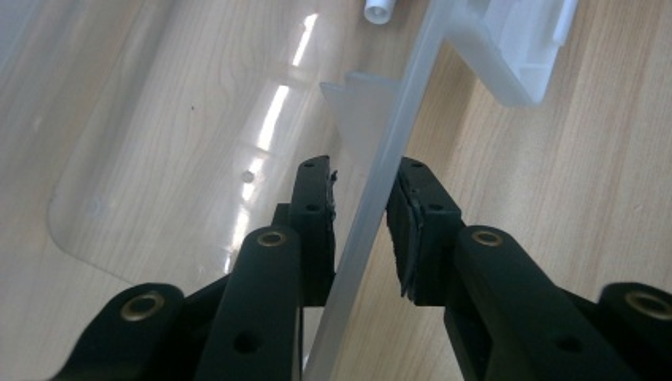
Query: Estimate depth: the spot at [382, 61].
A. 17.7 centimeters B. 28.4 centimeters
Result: A. 17.7 centimeters
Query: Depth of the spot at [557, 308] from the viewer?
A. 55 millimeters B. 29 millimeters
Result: A. 55 millimeters
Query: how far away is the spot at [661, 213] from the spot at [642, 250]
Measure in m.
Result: 0.018 meters
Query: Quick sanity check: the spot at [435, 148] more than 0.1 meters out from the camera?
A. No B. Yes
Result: B. Yes
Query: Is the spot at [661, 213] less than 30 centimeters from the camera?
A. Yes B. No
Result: A. Yes
